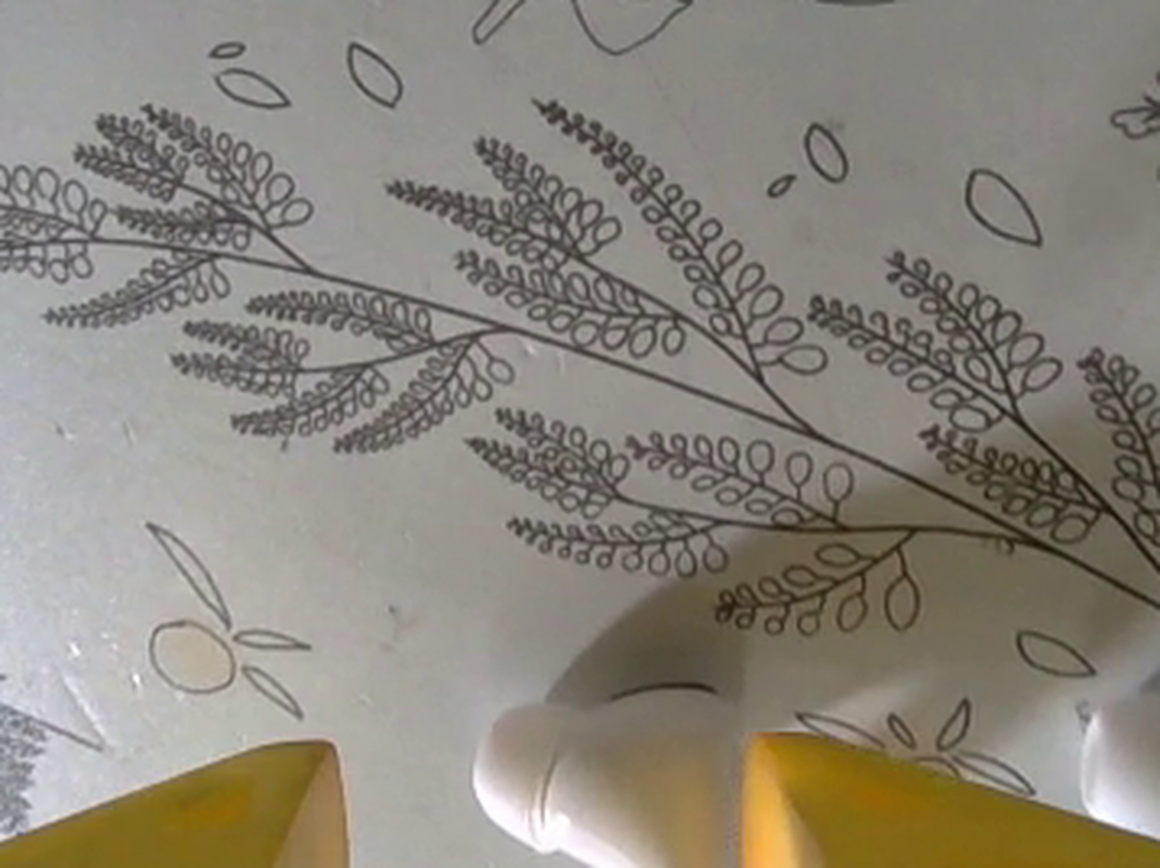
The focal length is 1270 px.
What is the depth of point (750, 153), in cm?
9.4
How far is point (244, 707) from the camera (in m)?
0.119
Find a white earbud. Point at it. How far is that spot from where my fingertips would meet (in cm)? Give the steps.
Where the fingertips would meet: at (543, 798), depth: about 9.3 cm
White earbud: at (623, 785), depth: about 10.2 cm
Forward = object depth - fingertip depth = 10.2 - 9.3 = 0.9 cm
Right of the fingertips: about 0.7 cm
Down from the fingertips: about 0.2 cm
Total distance = sqrt(forward^2 + right^2 + down^2) = sqrt(0.9^2 + 0.7^2 + 0.2^2) = 1.2 cm
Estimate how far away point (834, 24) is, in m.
0.090
